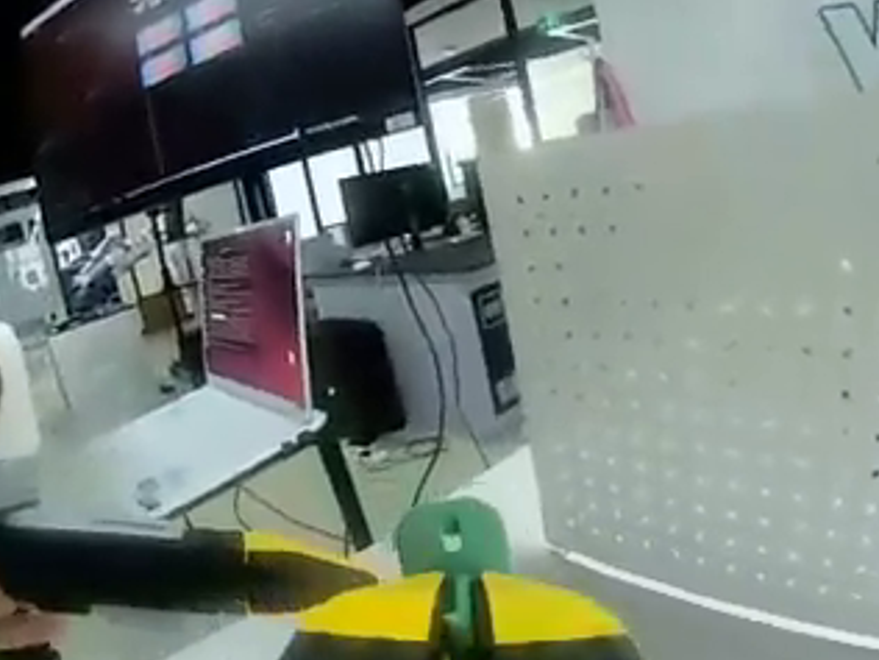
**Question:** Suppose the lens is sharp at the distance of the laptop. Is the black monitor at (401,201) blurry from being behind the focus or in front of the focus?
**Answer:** behind the focus

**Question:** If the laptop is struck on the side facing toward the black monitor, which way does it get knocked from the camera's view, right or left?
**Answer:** left

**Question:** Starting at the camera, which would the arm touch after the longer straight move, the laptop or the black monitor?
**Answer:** the black monitor

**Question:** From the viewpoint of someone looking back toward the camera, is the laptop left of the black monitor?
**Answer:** no

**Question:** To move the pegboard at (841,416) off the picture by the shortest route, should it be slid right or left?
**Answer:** right

